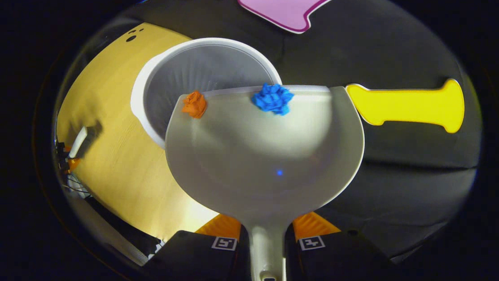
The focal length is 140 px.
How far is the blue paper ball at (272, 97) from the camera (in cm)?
15.9
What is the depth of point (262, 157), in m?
0.161
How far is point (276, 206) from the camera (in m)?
0.121
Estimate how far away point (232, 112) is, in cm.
16.8
